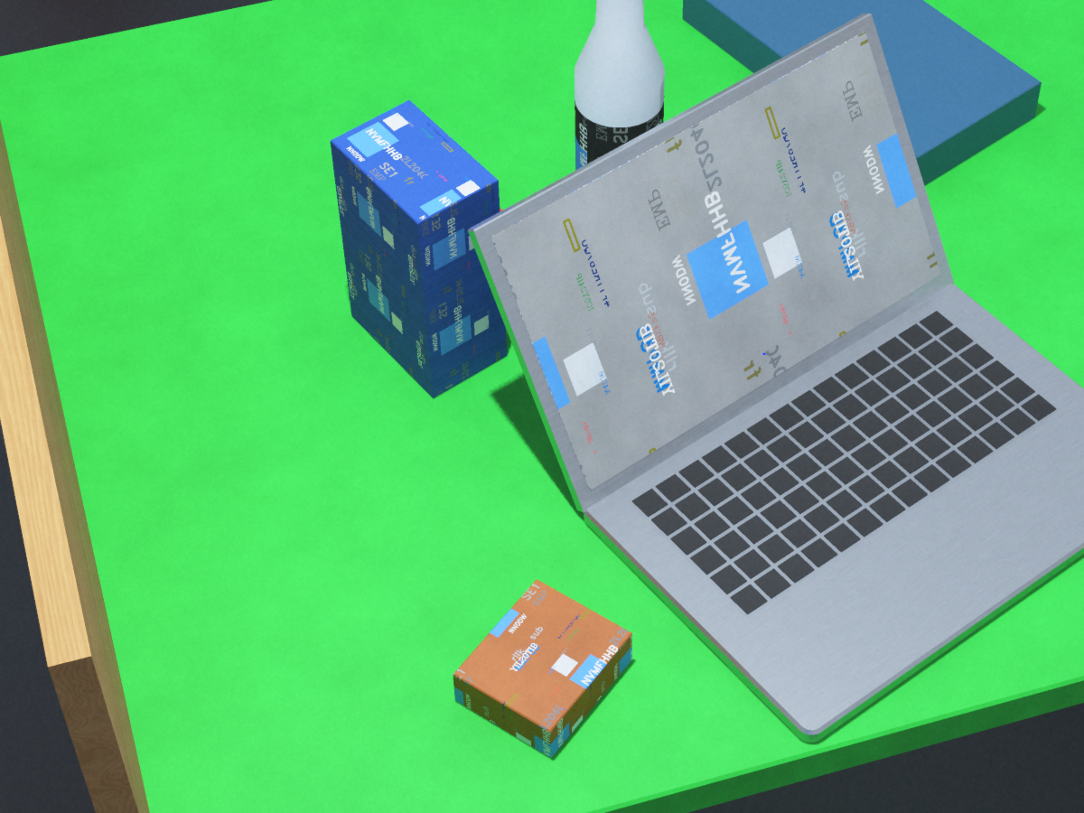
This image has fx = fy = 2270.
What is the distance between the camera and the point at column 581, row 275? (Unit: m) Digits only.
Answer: 1.40
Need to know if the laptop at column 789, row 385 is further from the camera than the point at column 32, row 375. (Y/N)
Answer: Y
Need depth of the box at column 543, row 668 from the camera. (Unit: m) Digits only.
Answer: 1.33
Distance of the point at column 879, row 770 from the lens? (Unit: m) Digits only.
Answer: 2.30
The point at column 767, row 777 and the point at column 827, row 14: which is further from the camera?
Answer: point at column 827, row 14
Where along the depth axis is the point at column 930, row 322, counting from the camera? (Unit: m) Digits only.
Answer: 1.52
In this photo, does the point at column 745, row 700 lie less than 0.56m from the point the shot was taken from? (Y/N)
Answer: N
